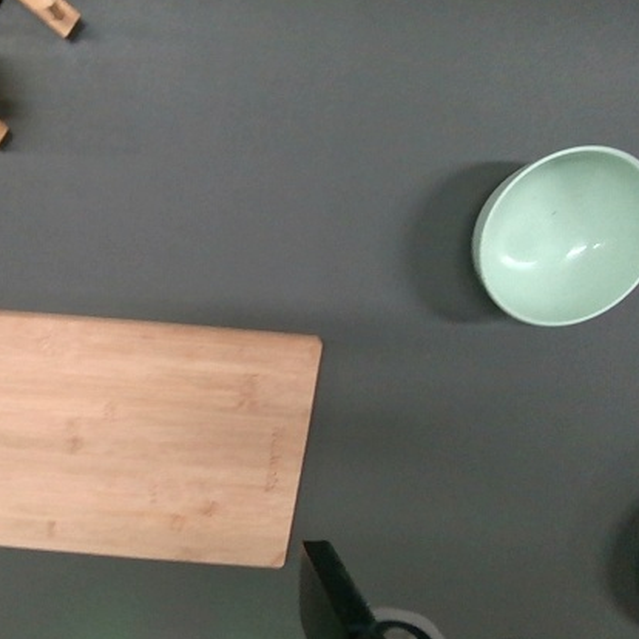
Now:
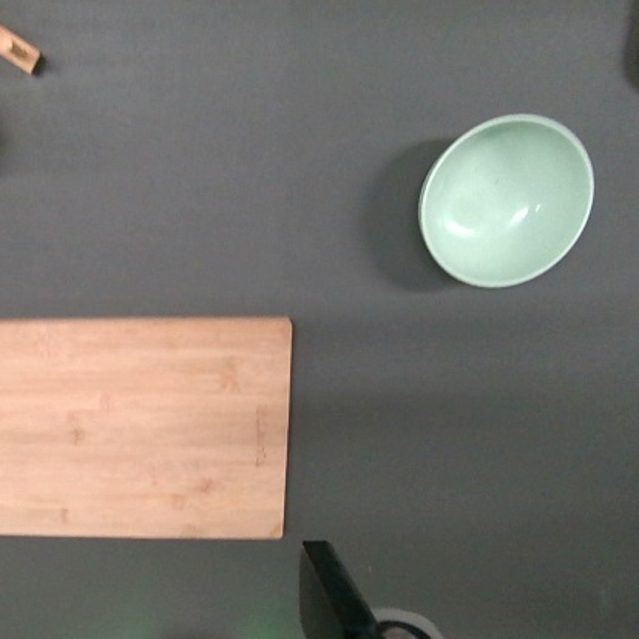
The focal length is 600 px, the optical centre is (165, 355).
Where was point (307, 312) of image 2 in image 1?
[340, 333]
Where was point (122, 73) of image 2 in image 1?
[169, 50]
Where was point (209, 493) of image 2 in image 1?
[211, 516]
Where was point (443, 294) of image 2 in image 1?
[488, 326]
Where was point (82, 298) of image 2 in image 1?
[96, 295]
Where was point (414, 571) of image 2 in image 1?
[413, 610]
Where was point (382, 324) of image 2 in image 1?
[414, 353]
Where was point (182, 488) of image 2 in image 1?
[183, 509]
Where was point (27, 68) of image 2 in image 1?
[62, 32]
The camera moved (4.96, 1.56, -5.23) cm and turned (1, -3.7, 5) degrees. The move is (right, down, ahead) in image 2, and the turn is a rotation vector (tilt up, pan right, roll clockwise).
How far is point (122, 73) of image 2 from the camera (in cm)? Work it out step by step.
Same point in image 1: (169, 50)
Lens distortion: small
With the camera's turn undone = (169, 50) rotated by (-1, 3.7, -5) degrees = (182, 62)
Shift in x = 182 - 122 = 60 px
Pixels from centre = 182 - 165 = 17 px
Depth = (focal length · move right - pixels from centre · move ahead) / shift = (600 · 4.96 - 17 · (-5.23)) / 60 = (2976 - (-88.91)) / 60 = 3064.91 / 60 = 51.1 cm
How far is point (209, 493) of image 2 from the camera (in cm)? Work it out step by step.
Same point in image 1: (211, 516)
Lens distortion: small
With the camera's turn undone = (211, 516) rotated by (-1, 3.7, -5) degrees = (265, 522)
Shift in x = 265 - 209 = 56 px
Pixels from centre = 265 - 165 = 100 px
Depth = (focal length · move right - pixels from centre · move ahead) / shift = (600 · 4.96 - 100 · (-5.23)) / 56 = (2976 - (-523)) / 56 = 3499 / 56 = 62.5 cm
